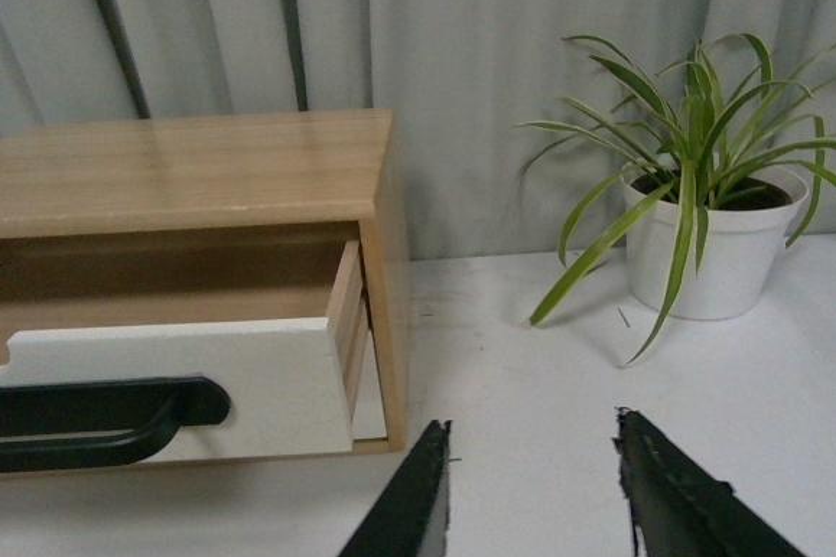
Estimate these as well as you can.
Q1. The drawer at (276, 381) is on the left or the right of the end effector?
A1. left

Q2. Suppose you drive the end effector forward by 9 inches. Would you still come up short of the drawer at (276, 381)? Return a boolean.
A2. false

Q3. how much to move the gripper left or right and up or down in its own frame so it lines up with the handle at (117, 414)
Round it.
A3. 17 centimeters left; 11 centimeters down

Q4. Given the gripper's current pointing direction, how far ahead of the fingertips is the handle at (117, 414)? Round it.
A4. approximately 12 centimeters

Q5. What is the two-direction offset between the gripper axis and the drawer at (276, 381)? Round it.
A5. 9 centimeters left; 9 centimeters down

